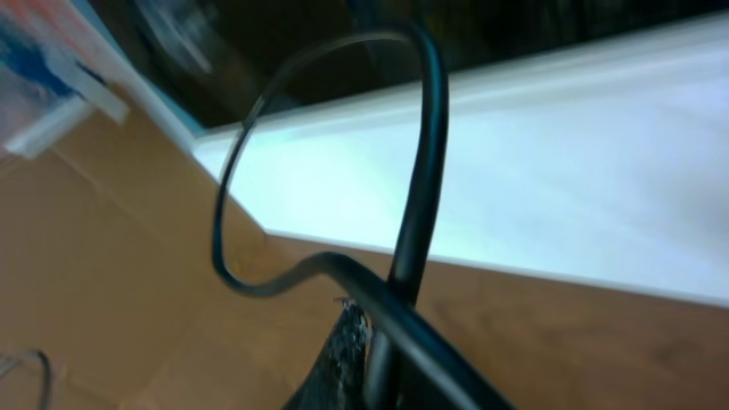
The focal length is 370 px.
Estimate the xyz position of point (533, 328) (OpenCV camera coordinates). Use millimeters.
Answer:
(279, 203, 594)

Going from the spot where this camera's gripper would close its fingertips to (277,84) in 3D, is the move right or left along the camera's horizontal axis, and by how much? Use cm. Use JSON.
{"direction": "left", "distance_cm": 16.6}

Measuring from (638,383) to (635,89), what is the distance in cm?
37.9

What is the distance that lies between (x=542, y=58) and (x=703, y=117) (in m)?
0.16

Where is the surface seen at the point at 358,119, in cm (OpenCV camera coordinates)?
(-0.5, -13.9, 60.9)

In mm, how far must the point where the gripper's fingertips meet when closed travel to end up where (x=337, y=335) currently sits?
22

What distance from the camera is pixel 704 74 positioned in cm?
32.2

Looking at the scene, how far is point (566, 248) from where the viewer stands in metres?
0.56

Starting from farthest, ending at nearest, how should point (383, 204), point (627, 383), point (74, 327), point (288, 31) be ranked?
point (74, 327) > point (383, 204) > point (288, 31) > point (627, 383)

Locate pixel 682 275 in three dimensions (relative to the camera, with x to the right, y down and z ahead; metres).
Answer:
(0.427, 0.095, 0.485)

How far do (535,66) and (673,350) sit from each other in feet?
1.36

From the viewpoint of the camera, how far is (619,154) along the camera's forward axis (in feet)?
1.35

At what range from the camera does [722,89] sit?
322 millimetres

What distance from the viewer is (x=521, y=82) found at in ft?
1.41

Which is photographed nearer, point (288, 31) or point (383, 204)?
point (288, 31)

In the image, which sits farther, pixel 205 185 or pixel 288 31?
pixel 205 185

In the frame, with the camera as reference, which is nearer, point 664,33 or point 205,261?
point 664,33

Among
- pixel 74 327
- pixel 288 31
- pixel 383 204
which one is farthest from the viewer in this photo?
pixel 74 327

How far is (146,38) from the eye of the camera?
87.0 cm

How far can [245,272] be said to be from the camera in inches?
45.49

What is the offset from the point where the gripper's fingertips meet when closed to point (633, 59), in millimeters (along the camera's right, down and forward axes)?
(264, -174, 259)

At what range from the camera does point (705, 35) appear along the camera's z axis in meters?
0.32

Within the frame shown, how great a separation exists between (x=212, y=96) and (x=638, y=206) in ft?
2.87

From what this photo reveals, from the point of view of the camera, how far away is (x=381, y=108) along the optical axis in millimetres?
579

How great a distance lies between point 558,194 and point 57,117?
42.24 inches

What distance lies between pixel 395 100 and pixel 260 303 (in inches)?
27.36

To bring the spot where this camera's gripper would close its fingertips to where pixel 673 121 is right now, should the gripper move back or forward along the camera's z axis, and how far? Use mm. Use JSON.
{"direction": "forward", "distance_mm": 264}
